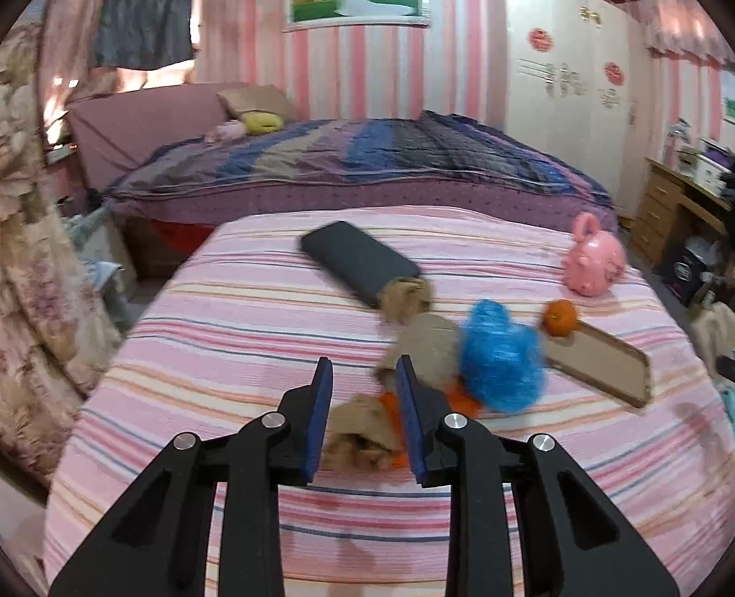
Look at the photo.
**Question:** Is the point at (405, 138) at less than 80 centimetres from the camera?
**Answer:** No

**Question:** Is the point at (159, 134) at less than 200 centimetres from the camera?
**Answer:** Yes

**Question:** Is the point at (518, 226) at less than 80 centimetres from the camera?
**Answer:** Yes

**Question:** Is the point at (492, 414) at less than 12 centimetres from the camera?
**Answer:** No

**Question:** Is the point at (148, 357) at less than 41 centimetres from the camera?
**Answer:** Yes

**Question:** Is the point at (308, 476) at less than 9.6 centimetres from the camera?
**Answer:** Yes

